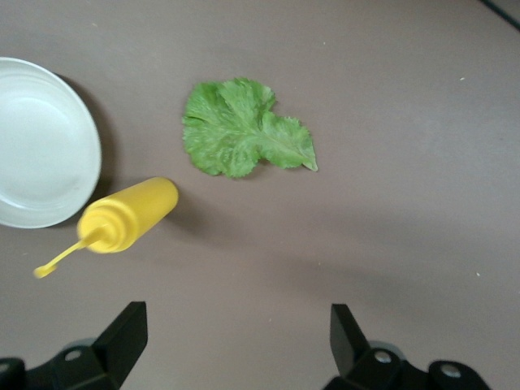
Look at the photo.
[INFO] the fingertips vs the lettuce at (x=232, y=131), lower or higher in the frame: Lower.
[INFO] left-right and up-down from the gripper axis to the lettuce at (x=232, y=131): Left 2.2 centimeters, up 11.2 centimeters.
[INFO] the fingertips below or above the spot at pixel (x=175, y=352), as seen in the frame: Above.
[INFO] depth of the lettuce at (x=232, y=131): 37.2 centimeters.
